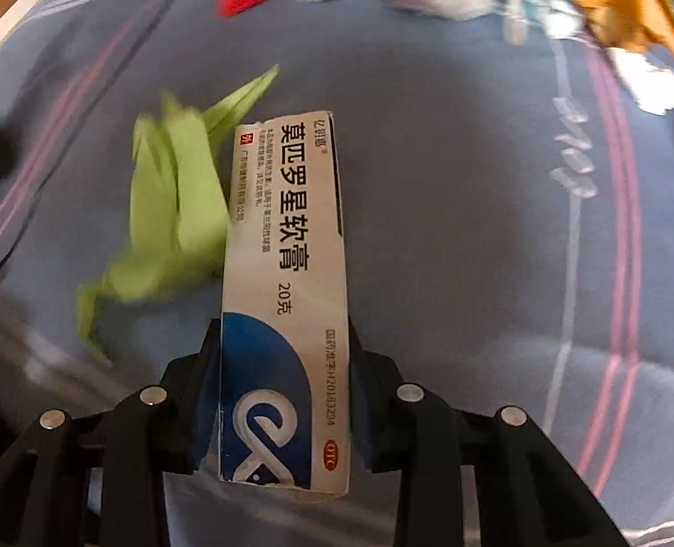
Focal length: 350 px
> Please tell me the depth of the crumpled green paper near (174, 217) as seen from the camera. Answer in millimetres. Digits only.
107
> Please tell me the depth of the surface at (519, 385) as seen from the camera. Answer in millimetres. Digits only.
124
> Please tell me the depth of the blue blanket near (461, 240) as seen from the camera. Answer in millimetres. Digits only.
141
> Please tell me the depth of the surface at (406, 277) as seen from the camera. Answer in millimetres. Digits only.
138
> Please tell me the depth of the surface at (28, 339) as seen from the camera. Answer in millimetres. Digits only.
132
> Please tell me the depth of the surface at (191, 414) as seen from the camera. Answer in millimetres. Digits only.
70
